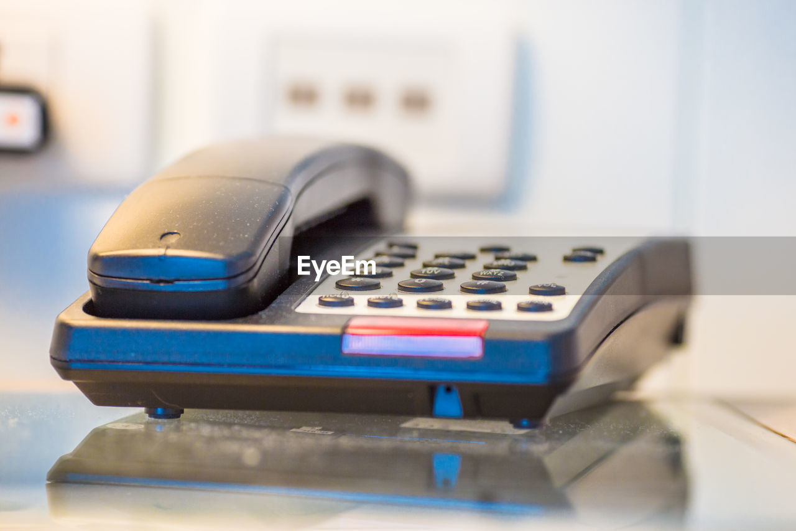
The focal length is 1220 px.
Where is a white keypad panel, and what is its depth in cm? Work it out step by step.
Pixel: (453, 286)
Endpoints: (298, 305), (639, 241)
Apparent span = √((639 - 298)² + (305 - 241)²) = 347 px
Real span ≈ 11.9 cm
Distance = focal length · real span / apparent span = 1220 · 11.9 / 347 = 41.8 cm
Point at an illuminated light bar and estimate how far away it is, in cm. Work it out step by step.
Pixel: (415, 337)
Endpoints: (344, 337), (482, 338)
Apparent span = √((482 - 344)² + (338 - 337)²) = 138 px
Real span ≈ 4.1 cm
Distance = focal length · real span / apparent span = 1220 · 4.1 / 138 = 36.2 cm
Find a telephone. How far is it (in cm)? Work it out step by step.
Pixel: (365, 324)
Endpoints: (88, 277), (681, 320)
Apparent span = √((681 - 88)² + (320 - 277)²) = 595 px
Real span ≈ 18.8 cm
Distance = focal length · real span / apparent span = 1220 · 18.8 / 595 = 38.5 cm
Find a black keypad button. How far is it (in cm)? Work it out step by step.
Pixel: (495, 275)
Endpoints: (472, 274), (516, 276)
Apparent span = √((516 - 472)² + (276 - 274)²) = 44 px
Real span ≈ 1.4 cm
Distance = focal length · real span / apparent span = 1220 · 1.4 / 44 = 38.8 cm
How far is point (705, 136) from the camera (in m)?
0.555
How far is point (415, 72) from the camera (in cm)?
55.4
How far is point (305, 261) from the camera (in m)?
0.433
